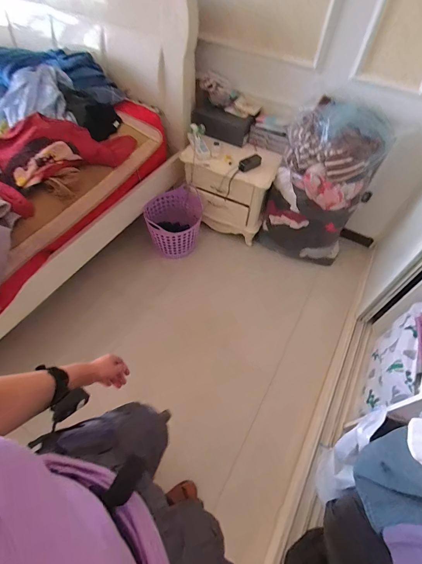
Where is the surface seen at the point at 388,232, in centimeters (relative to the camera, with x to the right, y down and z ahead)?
(116.8, -32.6, 196.6)

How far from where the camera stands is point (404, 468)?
0.602 m

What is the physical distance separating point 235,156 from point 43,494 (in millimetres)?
1691

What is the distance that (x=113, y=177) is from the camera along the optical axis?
1.398m

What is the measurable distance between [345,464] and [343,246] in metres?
1.486

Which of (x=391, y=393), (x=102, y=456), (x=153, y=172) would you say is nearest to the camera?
(x=102, y=456)

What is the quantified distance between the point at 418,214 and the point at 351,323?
0.643m

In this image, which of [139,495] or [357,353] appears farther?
[357,353]

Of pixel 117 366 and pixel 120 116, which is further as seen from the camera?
pixel 120 116

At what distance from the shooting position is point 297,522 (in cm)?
114.3

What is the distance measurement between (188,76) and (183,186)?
61.5 cm

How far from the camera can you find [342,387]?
146.5 centimetres

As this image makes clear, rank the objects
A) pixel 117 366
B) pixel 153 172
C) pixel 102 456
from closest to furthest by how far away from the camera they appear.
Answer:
pixel 102 456 < pixel 117 366 < pixel 153 172

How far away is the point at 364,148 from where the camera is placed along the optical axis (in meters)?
1.375

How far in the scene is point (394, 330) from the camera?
131.8 centimetres

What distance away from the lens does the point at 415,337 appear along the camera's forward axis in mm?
1114

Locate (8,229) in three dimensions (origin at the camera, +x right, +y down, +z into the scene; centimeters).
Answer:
(-77.1, -20.1, 113.6)

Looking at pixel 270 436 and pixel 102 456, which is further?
pixel 270 436

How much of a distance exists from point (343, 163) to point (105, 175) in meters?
1.131

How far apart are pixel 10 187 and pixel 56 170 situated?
19.1 centimetres

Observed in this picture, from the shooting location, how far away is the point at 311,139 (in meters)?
1.490

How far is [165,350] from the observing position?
2054mm

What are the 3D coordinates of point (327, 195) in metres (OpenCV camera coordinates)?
(0.619, -0.460, 1.585)
